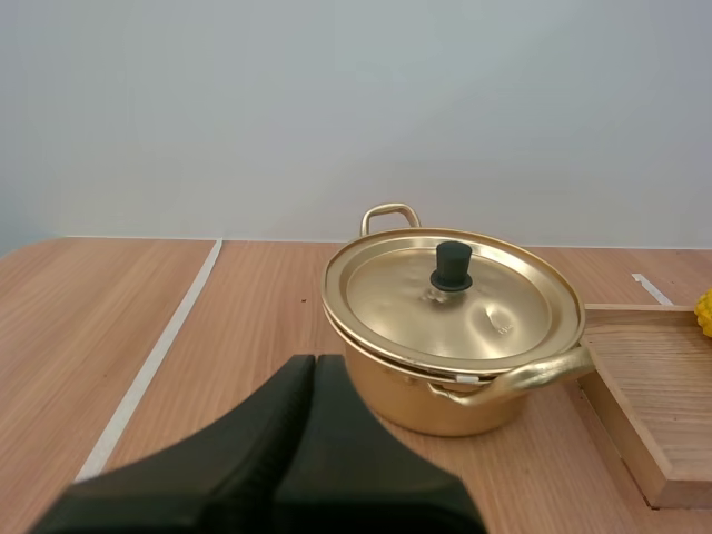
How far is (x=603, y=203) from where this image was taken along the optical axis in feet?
1.566

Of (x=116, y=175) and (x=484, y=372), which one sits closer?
(x=484, y=372)

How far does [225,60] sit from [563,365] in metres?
0.381

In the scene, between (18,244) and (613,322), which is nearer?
(613,322)

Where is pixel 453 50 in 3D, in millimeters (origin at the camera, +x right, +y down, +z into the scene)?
(82, -198, 396)

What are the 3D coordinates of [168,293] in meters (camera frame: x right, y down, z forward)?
(-0.182, 0.026, 0.402)

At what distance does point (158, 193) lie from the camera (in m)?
0.468

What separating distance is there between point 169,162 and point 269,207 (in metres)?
0.112

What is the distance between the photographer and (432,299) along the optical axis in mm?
272

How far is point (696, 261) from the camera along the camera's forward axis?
1.573 ft

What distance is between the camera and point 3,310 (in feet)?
1.217

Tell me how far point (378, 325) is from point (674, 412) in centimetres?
20.7

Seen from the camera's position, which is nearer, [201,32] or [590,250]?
[201,32]

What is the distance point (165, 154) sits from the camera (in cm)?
44.6

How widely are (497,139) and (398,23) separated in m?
0.148

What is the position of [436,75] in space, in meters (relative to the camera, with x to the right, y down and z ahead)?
(0.069, -0.180, 0.407)

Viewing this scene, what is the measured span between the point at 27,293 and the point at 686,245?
2.305 ft

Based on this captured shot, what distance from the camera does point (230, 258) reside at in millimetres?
460

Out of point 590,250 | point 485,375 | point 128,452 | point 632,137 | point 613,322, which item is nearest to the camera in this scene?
point 485,375

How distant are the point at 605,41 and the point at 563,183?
0.450 ft

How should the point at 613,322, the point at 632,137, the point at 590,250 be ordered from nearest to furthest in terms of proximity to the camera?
1. the point at 613,322
2. the point at 632,137
3. the point at 590,250

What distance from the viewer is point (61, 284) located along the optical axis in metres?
0.408

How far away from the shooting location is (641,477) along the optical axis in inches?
9.62
